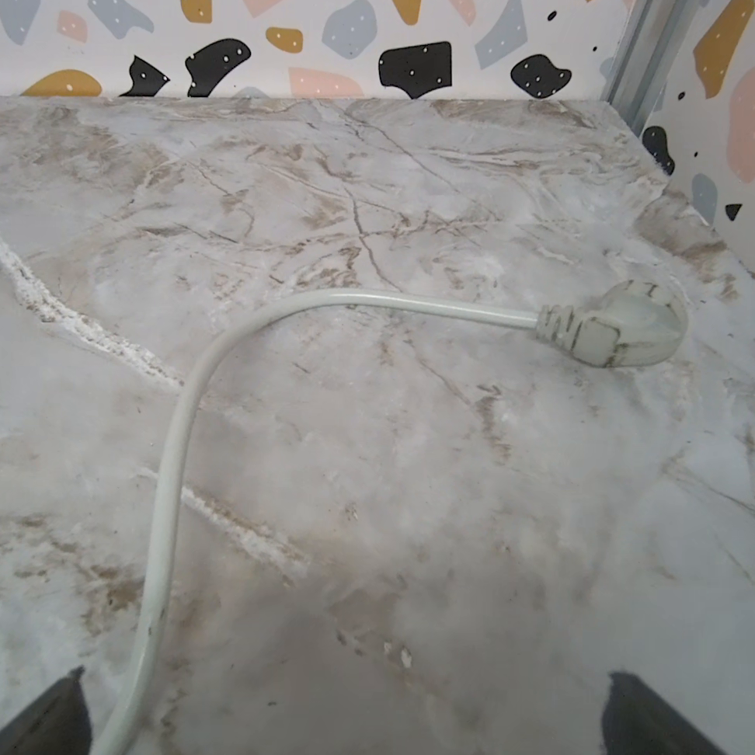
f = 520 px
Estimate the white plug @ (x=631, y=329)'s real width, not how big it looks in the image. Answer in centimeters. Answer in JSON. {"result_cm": 2.7}
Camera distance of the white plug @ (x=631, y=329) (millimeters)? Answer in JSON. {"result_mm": 204}
